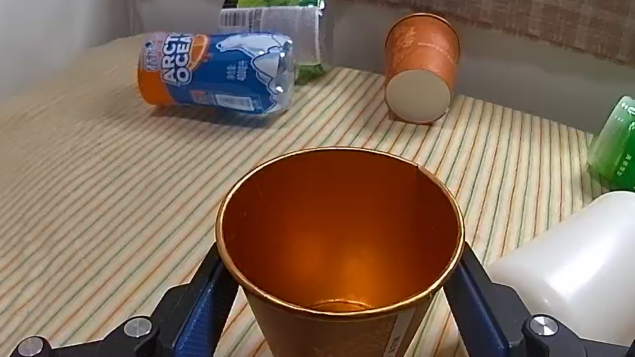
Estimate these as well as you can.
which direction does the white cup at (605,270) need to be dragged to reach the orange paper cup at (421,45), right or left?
left
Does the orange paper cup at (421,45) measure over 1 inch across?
yes
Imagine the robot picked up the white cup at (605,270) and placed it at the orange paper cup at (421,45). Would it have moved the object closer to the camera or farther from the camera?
farther
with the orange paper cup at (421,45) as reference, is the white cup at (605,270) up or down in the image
down
